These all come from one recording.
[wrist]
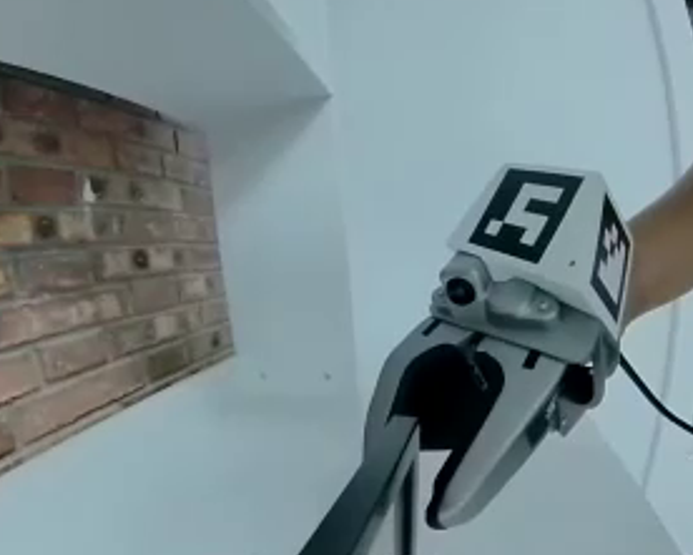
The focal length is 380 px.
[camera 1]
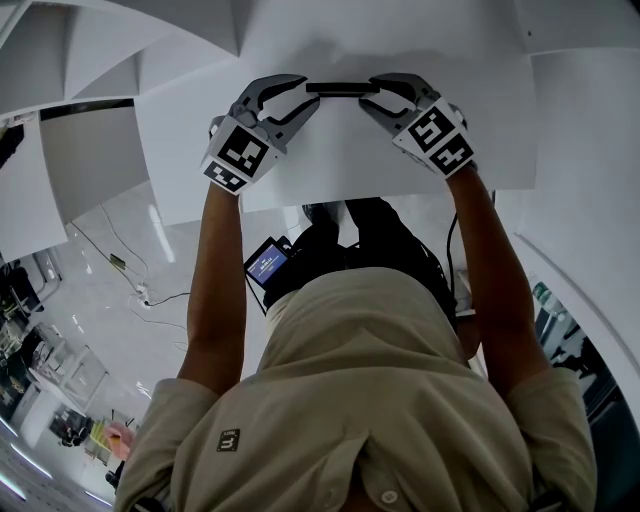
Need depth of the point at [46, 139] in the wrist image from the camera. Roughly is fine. approximately 0.44 m
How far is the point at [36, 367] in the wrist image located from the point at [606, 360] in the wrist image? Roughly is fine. approximately 0.56 m
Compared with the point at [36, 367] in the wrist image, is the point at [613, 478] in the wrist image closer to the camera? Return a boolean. true
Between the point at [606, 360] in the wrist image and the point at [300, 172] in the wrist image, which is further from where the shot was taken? the point at [300, 172] in the wrist image
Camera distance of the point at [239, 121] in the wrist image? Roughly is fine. approximately 0.66 m
